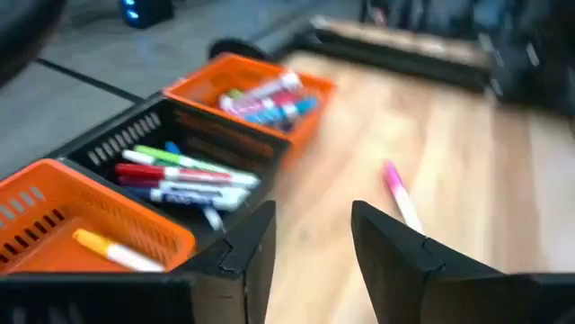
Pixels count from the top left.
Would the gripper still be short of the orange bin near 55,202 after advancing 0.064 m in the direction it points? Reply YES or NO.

YES

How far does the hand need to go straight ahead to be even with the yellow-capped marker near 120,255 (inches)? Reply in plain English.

The yellow-capped marker near 120,255 lies ahead of the gripper tips, along the gripper axis, by 3.2 in.

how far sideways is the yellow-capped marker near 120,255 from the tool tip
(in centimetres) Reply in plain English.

To line the gripper up with the yellow-capped marker near 120,255, it needs to move 13.6 cm to the left.

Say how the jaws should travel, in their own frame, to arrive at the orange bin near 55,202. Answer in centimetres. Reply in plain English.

In the end effector's frame, the offset from the fingertips to the orange bin near 55,202 is 19.8 cm to the left, 5.1 cm down and 10.9 cm forward.

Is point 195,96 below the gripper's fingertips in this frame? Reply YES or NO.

NO.

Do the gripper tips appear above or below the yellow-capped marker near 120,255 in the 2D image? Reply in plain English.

In the 2D image, the gripper tips are above the yellow-capped marker near 120,255.

